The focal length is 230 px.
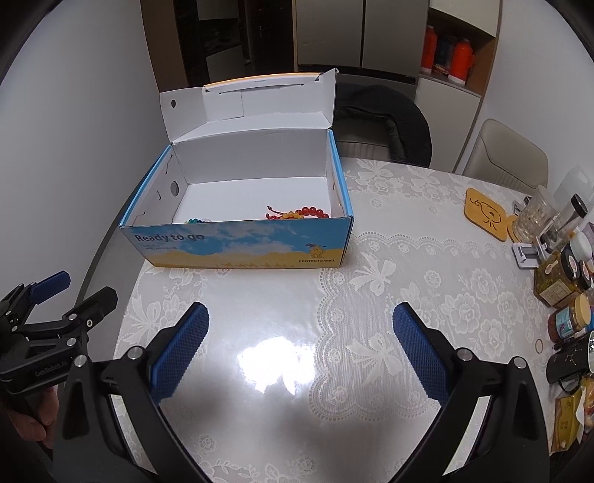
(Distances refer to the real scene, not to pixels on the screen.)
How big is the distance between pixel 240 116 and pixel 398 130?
432mm

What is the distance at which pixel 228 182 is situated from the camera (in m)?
0.483

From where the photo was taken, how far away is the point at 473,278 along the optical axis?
33.5 centimetres

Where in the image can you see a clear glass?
(533,219)

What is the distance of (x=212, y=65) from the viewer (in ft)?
6.125

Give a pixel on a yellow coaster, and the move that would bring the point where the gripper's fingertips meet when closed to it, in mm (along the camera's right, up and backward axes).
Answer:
(486,214), offset (446, 104, -292)

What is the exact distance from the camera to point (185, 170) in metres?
0.452

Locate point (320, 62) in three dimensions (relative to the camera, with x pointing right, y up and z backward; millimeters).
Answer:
(89, 923, -914)

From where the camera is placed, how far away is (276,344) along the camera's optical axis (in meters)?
0.290

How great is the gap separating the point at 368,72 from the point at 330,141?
94.7cm

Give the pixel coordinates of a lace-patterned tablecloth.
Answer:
[427, 282]

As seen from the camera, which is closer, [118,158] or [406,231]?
[406,231]

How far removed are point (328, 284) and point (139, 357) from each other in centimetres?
30.1

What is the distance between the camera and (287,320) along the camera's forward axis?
12.25 inches

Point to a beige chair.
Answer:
(509, 156)

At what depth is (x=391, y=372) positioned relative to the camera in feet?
0.851

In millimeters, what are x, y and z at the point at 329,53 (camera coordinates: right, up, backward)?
(135, 947, -855)

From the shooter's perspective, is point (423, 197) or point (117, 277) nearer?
point (423, 197)

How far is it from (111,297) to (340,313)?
0.927 ft

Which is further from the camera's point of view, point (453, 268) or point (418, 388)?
point (453, 268)

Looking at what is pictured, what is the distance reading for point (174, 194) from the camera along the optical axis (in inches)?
16.70
